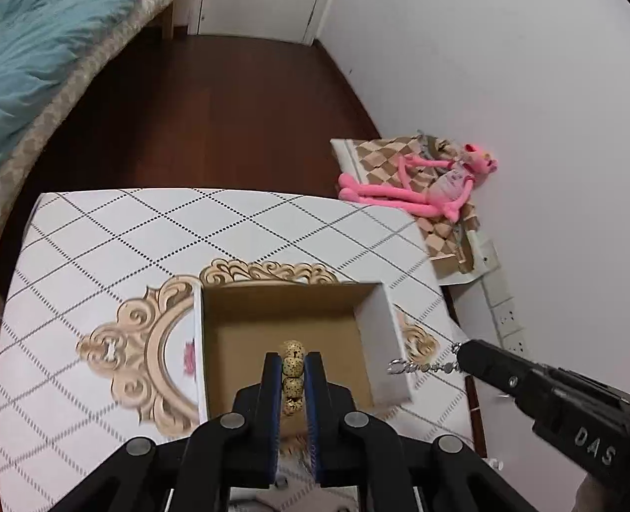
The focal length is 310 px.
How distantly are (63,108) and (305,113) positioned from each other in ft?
3.618

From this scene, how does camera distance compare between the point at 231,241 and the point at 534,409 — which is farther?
the point at 231,241

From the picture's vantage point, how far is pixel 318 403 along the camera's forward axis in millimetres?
83

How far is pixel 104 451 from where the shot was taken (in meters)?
0.185

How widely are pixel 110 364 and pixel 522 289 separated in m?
0.843

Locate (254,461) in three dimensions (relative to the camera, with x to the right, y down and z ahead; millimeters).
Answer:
(-14, 52, 63)

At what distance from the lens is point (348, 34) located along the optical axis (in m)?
1.482

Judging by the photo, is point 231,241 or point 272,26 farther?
point 272,26

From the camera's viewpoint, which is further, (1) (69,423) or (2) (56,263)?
(2) (56,263)

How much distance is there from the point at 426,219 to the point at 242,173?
2.068 ft

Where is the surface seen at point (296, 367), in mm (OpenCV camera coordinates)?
(-7, 45, 117)

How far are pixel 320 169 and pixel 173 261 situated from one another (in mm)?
937

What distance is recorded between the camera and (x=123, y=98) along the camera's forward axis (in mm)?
1079

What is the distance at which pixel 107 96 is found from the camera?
106.0 centimetres

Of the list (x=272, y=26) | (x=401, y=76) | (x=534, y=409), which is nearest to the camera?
(x=534, y=409)

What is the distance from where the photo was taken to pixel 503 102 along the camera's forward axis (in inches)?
25.72

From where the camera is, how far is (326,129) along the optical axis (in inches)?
52.46

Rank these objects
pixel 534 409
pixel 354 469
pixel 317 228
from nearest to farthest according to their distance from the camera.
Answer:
pixel 354 469, pixel 534 409, pixel 317 228

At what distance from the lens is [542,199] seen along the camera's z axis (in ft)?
1.926

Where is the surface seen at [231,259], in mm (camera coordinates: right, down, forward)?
(-93, 3, 333)

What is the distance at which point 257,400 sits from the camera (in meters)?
0.085

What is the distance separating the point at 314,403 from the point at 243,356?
215 millimetres

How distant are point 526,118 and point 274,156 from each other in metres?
0.881
